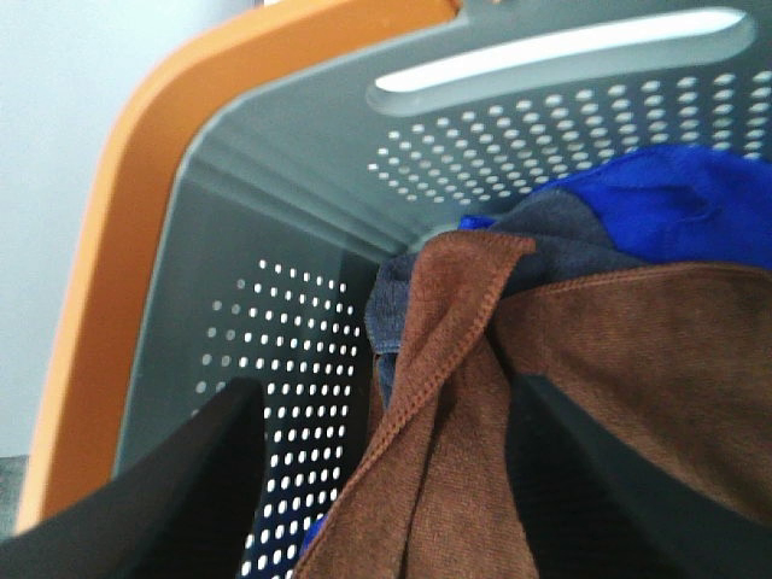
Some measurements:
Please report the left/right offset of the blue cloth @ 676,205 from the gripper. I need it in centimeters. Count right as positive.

12.1

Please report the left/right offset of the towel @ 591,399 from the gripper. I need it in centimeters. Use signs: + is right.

7.2

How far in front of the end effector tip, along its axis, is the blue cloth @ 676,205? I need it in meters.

0.134

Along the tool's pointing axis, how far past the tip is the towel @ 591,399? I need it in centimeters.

7.1

